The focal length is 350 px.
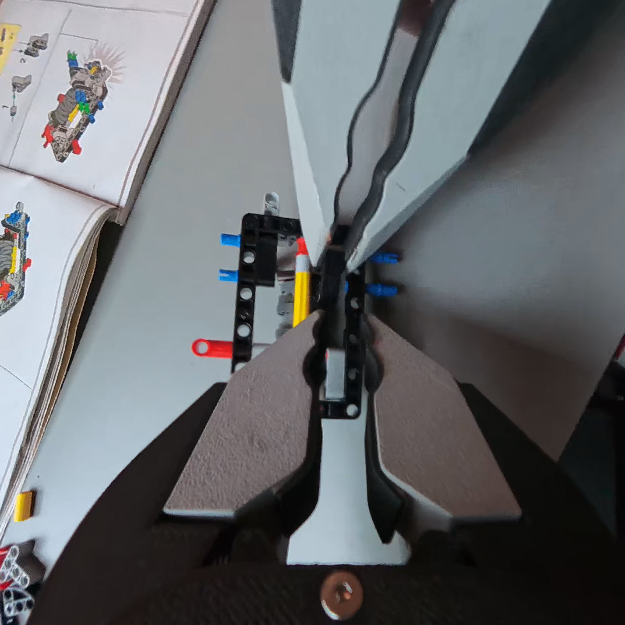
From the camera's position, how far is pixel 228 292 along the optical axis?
208 millimetres

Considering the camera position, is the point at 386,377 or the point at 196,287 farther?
the point at 196,287

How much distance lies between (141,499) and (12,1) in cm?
42.2

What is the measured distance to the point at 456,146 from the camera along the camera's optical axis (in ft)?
0.39

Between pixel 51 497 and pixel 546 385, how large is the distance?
0.933 ft

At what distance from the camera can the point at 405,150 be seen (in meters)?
0.12

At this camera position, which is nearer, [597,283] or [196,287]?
[597,283]

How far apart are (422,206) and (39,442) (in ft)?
0.89

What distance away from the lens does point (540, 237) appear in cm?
15.5

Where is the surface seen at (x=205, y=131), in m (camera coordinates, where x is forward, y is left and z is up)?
(0.237, 0.063, 0.108)

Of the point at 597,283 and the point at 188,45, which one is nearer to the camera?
the point at 597,283

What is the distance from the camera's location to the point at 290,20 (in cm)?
10.4

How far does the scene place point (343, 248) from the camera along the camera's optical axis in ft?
0.50

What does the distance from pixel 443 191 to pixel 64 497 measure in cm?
27.8

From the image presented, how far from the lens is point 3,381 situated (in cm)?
24.8

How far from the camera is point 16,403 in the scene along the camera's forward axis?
0.783 feet

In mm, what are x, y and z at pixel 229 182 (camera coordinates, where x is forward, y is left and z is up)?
(223, 47, 74)

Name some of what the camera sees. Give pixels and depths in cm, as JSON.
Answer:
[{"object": "lego assembly", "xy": [245, 292], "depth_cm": 16.2}, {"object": "yellow axle", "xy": [300, 292], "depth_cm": 15.1}, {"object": "open instruction booklet", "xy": [16, 247], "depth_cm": 26.4}]
